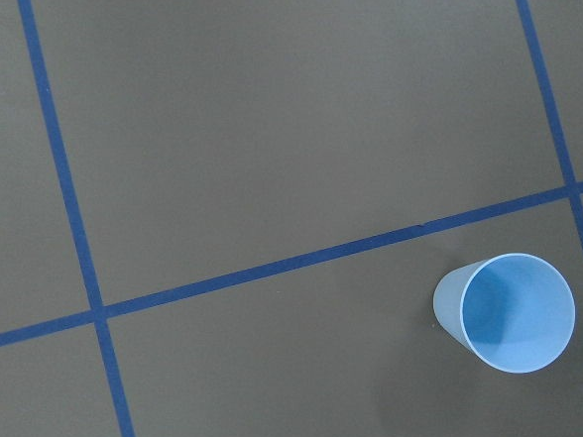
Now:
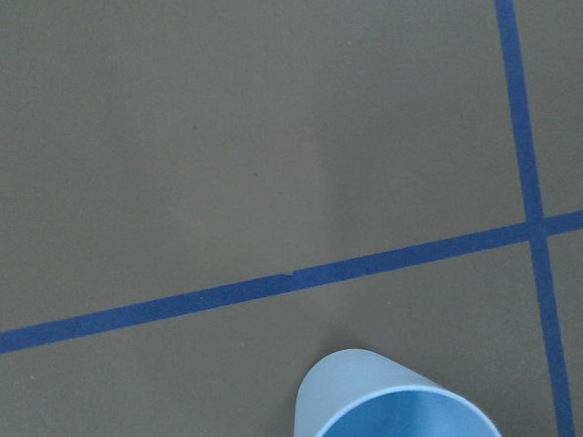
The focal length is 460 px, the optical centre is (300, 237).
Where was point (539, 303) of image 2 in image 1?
[580, 236]
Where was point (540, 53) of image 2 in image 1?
[562, 83]
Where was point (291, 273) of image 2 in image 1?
[423, 224]
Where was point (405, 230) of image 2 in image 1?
[489, 195]
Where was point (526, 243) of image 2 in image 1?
[566, 199]
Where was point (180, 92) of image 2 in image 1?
[354, 123]
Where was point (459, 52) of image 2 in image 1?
[512, 87]
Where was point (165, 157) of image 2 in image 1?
[347, 160]
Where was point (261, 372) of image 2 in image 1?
[409, 285]
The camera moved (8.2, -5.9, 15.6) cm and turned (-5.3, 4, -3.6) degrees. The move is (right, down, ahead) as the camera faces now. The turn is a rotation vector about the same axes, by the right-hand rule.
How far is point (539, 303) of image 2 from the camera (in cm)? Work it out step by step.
In image 1: (580, 236)
Lens distortion: small
With the camera's turn undone = (580, 236) rotated by (5.3, -4, 3.6) degrees = (539, 210)
Parallax in y = 210 - 303 = -93 px
Pixels from centre = 210 - 237 = -27 px
Depth = (focal length × move down - pixels from centre × move ahead) / parallax = (460 × (-5.9) - (-27) × 15.6) / (-93) = (-2714 - (-421.2)) / (-93) = -2292.8 / (-93) = 24.7 cm
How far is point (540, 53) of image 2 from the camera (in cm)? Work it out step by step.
In image 1: (562, 83)
Lens distortion: small
With the camera's turn undone = (562, 83) rotated by (5.3, -4, 3.6) degrees = (539, 57)
Parallax in y = 57 - 53 = 4 px, too small to triangulate
Estimated depth ≈ 23.7 cm
